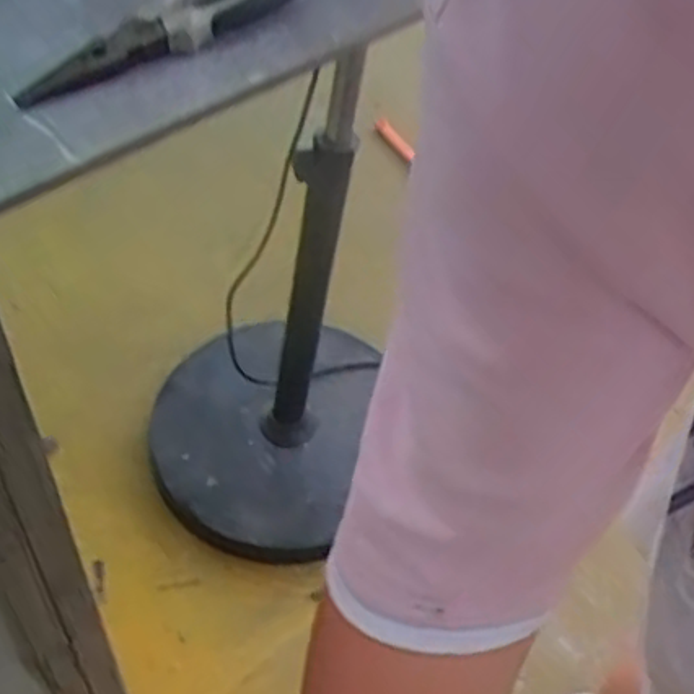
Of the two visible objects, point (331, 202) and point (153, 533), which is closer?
point (331, 202)

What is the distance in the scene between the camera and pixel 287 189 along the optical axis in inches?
44.54

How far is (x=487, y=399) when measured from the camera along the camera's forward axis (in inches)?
12.48

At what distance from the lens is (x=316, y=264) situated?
1241mm

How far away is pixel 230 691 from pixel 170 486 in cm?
30.5

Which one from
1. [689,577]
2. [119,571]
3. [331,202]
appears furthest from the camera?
[119,571]

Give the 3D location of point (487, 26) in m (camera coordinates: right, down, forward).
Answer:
(0.037, -0.084, 0.243)

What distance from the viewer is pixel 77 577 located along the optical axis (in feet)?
2.48

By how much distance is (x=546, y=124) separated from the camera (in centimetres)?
23.8

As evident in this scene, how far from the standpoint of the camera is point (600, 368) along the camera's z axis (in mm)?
309

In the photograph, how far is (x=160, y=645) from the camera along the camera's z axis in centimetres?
128.2

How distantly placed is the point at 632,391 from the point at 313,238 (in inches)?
35.51

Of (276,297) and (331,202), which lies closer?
(331,202)

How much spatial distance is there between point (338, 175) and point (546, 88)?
0.85 metres

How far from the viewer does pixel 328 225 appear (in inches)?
45.37

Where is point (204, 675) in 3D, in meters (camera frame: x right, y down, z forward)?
(-0.192, 0.443, 1.281)

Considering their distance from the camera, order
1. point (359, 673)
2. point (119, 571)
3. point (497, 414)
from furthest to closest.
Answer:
point (119, 571) → point (359, 673) → point (497, 414)

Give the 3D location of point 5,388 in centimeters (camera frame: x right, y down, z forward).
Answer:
(-19.6, 2.4, 54.4)

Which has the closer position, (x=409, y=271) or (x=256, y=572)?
(x=409, y=271)

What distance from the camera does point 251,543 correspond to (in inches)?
52.41

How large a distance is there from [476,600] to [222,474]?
1.06 metres

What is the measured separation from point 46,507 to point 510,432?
0.45 m

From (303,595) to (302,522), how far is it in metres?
0.11
